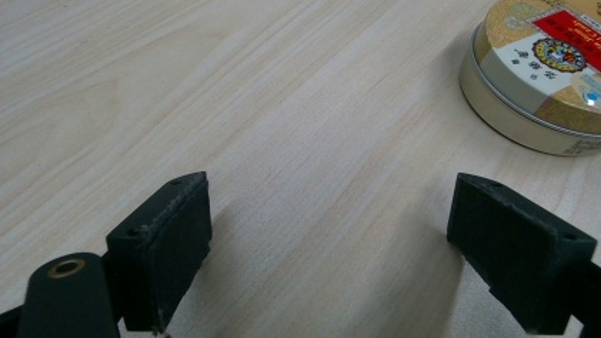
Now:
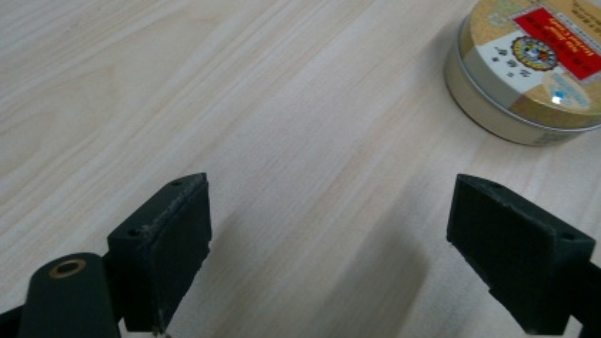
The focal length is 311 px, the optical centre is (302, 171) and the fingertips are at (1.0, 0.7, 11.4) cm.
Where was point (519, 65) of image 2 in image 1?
[543, 67]
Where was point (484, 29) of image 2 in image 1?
[501, 32]
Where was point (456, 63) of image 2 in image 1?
[472, 69]
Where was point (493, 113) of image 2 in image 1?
[516, 120]
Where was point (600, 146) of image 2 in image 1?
out of view
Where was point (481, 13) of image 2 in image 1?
[497, 17]
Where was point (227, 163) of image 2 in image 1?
[228, 174]
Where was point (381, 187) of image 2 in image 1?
[394, 201]
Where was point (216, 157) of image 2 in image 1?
[216, 168]
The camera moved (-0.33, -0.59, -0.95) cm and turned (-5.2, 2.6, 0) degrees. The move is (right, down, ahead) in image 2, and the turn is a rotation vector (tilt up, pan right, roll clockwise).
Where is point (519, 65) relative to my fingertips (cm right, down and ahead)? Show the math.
In image 1: (543, 67)
Lens distortion: small
Without the rotation = (543, 67) rotated by (5.2, -2.6, 0) degrees = (529, 39)
Parallax in y = 39 - 65 = -26 px
Pixels from centre = 39 - 171 = -132 px
Depth = (focal length × move down - pixels from centre × move ahead) / parallax = (311 × (-0.59) - (-132) × (-0.95)) / (-26) = (-183.49 - 125.4) / (-26) = -308.89 / (-26) = 11.9 cm
Right of the camera = (x - centre x) × depth / focal length = (519 - 302) × 11.9 / 311 = 8.3 cm
Down from the camera = (y - centre y) × depth / focal length = (65 - 171) × 11.9 / 311 = -4.1 cm
From the fingertips = (right, down, depth) - fingertips = (8.3, -4.1, 11.9) - (1.0, 0.7, 11.4) = (7.3, -4.8, 0.5) cm
Between the fingers? no
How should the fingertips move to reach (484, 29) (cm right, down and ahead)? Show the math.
In image 1: (501, 32)
Lens distortion: small
Without the rotation = (501, 32) rotated by (5.2, -2.6, 0) degrees = (490, 1)
Parallax in y = 1 - 29 = -28 px
Pixels from centre = 1 - 171 = -170 px
Depth = (focal length × move down - pixels from centre × move ahead) / parallax = (311 × (-0.59) - (-170) × (-0.95)) / (-28) = (-183.49 - 161.5) / (-28) = -344.99 / (-28) = 12.3 cm
Right of the camera = (x - centre x) × depth / focal length = (484 - 302) × 12.3 / 311 = 7.2 cm
Down from the camera = (y - centre y) × depth / focal length = (29 - 171) × 12.3 / 311 = -5.6 cm
From the fingertips = (right, down, depth) - fingertips = (7.2, -5.6, 12.3) - (1.0, 0.7, 11.4) = (6.2, -6.3, 0.9) cm
Between the fingers? no
